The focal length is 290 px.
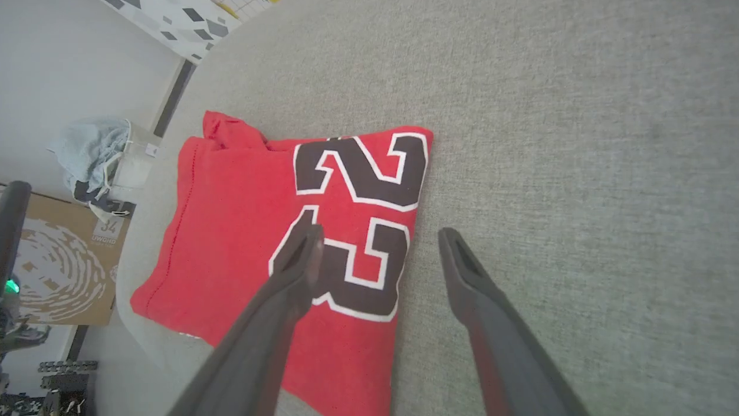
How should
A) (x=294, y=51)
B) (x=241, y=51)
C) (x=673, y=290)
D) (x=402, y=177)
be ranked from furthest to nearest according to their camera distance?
(x=241, y=51), (x=294, y=51), (x=402, y=177), (x=673, y=290)

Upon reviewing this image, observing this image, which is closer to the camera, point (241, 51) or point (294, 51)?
point (294, 51)

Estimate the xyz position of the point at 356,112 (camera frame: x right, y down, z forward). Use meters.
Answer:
(-0.009, -0.062, 0.190)

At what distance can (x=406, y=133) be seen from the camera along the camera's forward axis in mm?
151

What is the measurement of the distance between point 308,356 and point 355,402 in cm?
3.0

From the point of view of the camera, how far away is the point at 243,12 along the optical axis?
97.3 cm

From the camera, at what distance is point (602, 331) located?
98 millimetres

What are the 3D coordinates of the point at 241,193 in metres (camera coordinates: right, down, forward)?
(-0.088, -0.010, 0.199)

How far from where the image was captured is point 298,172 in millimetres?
175

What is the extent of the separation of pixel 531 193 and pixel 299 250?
97 millimetres

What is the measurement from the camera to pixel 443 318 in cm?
13.0

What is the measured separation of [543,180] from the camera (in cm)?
12.1

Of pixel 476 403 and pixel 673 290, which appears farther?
pixel 476 403

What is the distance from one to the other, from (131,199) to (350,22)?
140.5 centimetres

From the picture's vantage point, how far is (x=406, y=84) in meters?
0.173

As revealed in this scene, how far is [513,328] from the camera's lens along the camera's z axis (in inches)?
2.65

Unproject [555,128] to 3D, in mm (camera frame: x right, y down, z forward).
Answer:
(81, -35, 124)

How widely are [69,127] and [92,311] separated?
2.645 ft

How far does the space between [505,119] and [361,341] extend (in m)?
0.124

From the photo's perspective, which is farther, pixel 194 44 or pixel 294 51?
pixel 194 44

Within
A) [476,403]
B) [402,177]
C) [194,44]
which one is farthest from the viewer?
[194,44]

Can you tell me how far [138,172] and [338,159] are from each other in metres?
1.378

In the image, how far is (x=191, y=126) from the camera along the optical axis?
38.2 centimetres
